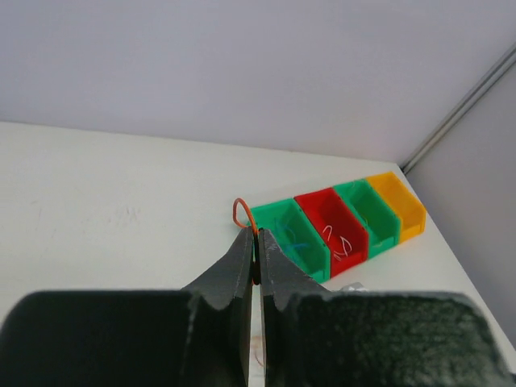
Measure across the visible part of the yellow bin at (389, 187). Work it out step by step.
True size ≈ 18.1 cm
Edges: (384, 173), (417, 235)
Size in the image = sqrt((417 - 384)^2 + (235 - 173)^2) = 70 px
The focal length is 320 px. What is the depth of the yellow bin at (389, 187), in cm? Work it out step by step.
Depth = focal length * true size / size in the image = 320 * 18.1 / 70 = 82.7 cm
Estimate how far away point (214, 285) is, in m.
0.08
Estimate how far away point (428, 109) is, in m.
0.89
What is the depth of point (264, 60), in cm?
66.2
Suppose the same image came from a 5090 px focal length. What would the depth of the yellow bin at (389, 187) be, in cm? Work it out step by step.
Depth = focal length * true size / size in the image = 5090 * 18.1 / 70 = 1316.1 cm
